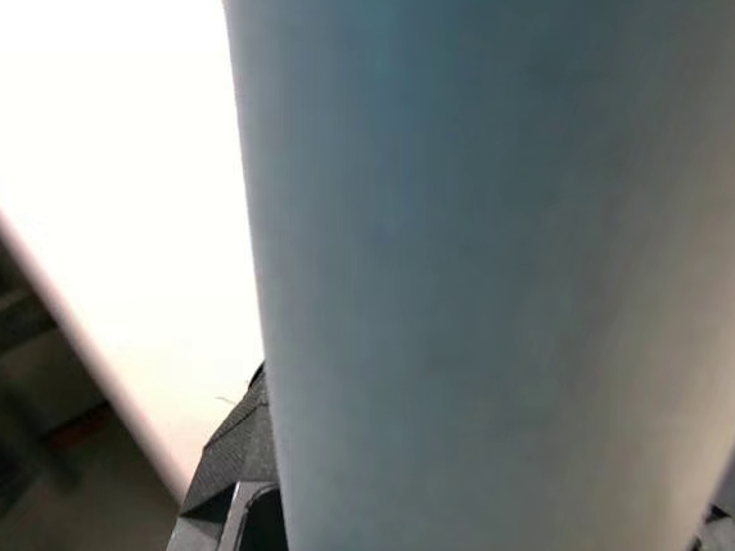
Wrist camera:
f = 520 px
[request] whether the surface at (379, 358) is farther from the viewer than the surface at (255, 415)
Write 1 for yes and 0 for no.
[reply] 0
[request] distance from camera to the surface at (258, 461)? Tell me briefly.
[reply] Looks like 2.7 in.
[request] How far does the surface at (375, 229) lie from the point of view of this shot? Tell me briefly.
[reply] The camera is 1.6 in from the surface at (375, 229).
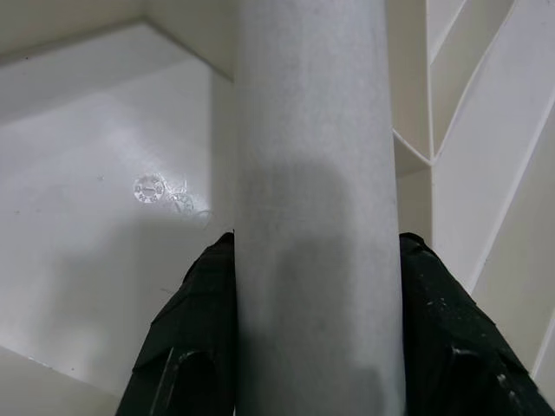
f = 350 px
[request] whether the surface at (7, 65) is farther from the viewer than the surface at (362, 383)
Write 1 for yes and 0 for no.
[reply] 1
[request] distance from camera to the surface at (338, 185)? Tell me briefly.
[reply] Looks like 2.6 in.
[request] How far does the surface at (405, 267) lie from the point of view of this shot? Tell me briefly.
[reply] The camera is 2.9 in from the surface at (405, 267).
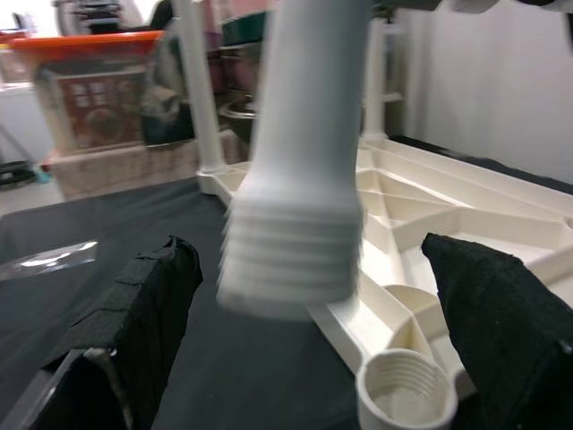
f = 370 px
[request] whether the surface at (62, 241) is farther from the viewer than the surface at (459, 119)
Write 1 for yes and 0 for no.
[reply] 0
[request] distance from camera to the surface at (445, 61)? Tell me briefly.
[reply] Looks like 29.0 in.
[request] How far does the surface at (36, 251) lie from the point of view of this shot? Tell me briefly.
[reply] The camera is 19.1 in from the surface at (36, 251).
